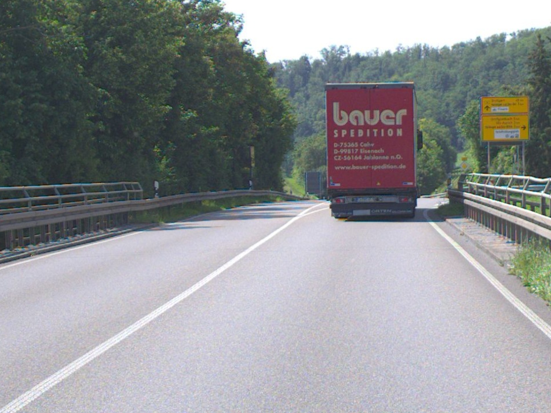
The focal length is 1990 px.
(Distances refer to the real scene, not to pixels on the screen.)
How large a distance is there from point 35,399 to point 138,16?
54349mm

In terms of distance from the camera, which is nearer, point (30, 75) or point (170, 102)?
point (30, 75)

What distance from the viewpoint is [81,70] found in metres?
58.5

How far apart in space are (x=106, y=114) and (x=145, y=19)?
205 inches

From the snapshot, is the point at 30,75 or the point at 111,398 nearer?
the point at 111,398

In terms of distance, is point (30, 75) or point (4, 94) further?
point (4, 94)

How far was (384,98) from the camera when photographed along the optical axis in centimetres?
5615

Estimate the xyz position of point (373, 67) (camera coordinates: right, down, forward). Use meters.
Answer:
(2.78, -3.90, 56.10)

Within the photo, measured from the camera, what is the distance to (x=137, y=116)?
67.3 metres

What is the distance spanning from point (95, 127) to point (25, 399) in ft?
154

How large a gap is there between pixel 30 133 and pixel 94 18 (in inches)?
248

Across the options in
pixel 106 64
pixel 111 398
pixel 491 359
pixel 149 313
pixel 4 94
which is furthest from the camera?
pixel 106 64

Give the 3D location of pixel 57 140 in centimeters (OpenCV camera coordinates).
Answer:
(-628, -190, 5745)

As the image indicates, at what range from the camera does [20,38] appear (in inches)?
2347

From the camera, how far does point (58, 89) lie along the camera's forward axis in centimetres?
5842

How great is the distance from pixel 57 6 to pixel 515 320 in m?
41.4

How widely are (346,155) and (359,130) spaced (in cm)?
83

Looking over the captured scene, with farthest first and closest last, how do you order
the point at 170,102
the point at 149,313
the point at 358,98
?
the point at 170,102, the point at 358,98, the point at 149,313

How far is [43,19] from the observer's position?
5890cm

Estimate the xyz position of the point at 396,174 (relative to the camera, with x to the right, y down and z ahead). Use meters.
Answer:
(3.42, -0.89, 56.25)

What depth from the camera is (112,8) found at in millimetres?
67615

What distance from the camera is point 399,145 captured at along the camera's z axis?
184ft

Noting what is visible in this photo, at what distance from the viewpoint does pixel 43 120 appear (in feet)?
191
